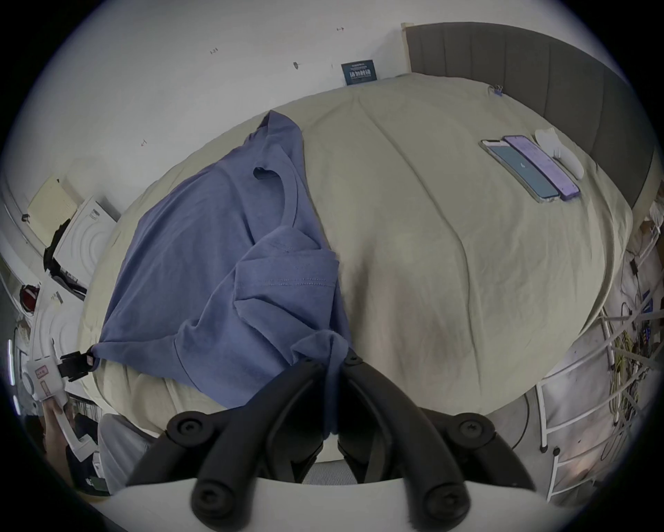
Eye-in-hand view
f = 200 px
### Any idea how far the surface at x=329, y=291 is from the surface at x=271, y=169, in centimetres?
around 21.0 cm

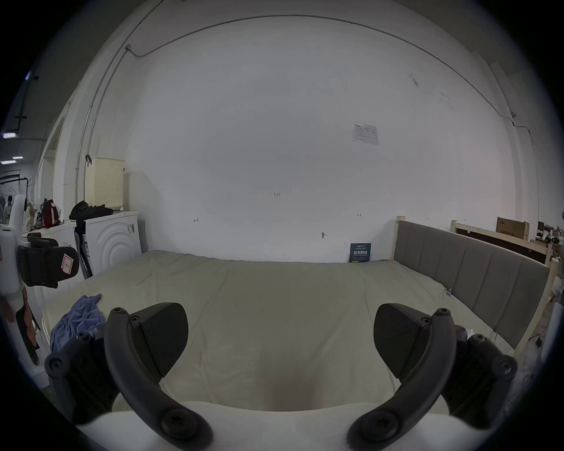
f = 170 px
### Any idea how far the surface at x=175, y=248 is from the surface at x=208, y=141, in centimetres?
around 93.7 cm

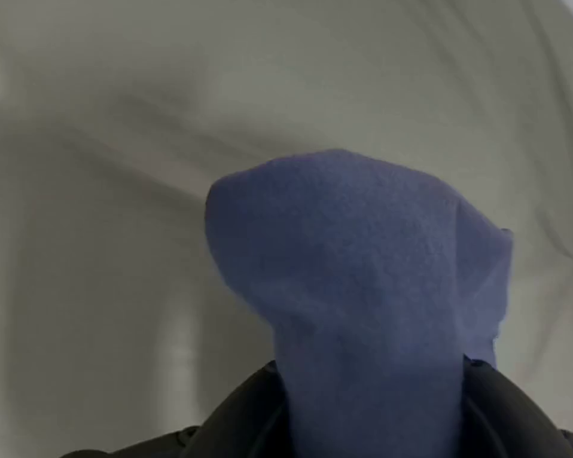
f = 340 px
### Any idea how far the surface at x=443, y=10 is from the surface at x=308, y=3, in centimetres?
around 15.5 cm

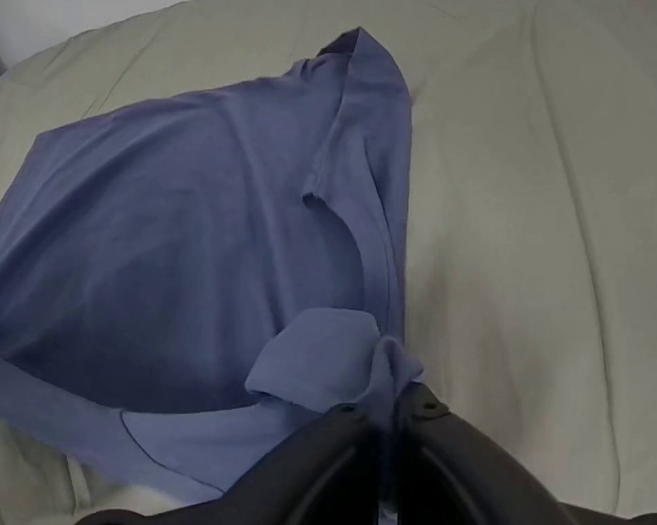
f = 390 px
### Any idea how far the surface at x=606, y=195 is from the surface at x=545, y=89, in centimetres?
around 15.3 cm

